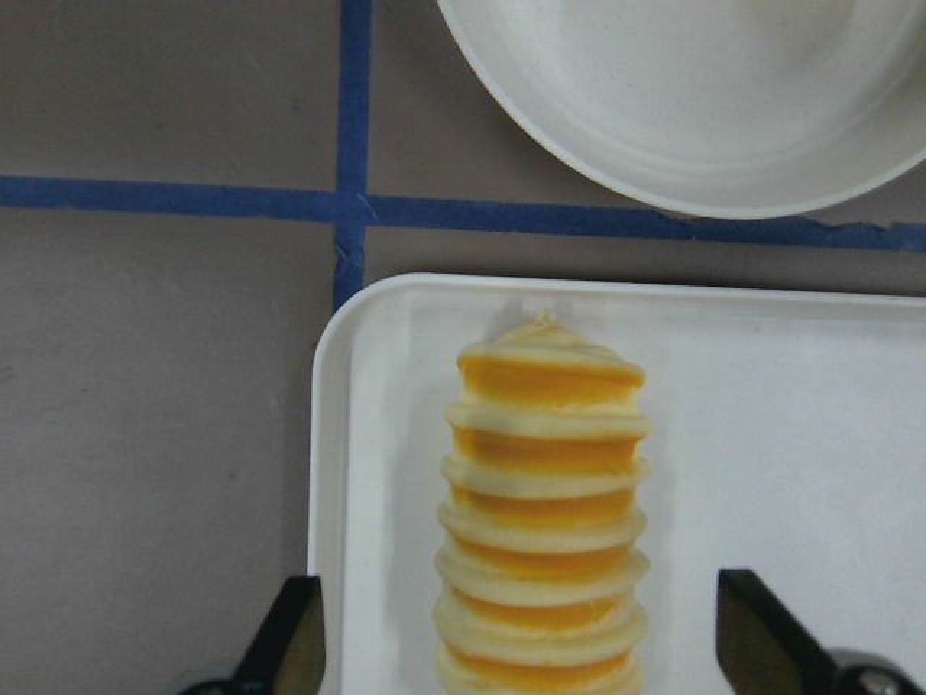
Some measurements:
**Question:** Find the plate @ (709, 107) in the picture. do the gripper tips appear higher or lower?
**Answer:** The gripper tips are lower in the picture.

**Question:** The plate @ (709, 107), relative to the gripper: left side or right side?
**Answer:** For the plate @ (709, 107), it's right.

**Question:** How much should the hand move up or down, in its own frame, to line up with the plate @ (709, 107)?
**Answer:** That's 13.1 cm up, gripper frame.

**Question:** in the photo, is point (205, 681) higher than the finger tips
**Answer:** No.

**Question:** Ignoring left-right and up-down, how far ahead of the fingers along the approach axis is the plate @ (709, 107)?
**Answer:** The plate @ (709, 107) is 7.7 cm ahead.

